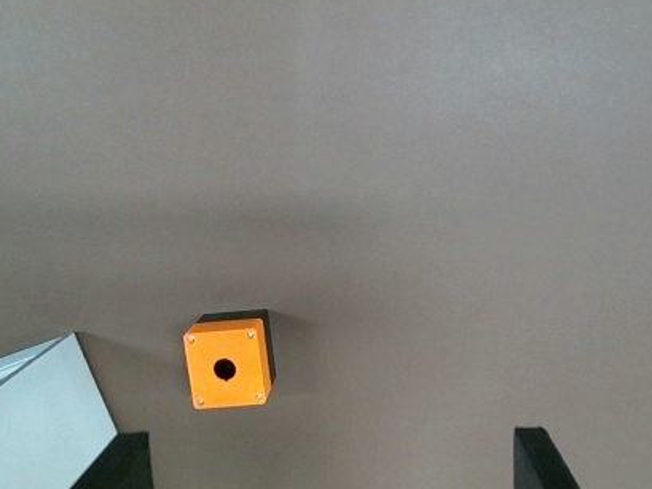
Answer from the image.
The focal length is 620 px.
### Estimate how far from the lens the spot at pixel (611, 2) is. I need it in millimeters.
562

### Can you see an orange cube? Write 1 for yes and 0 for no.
1

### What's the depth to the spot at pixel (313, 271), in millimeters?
644

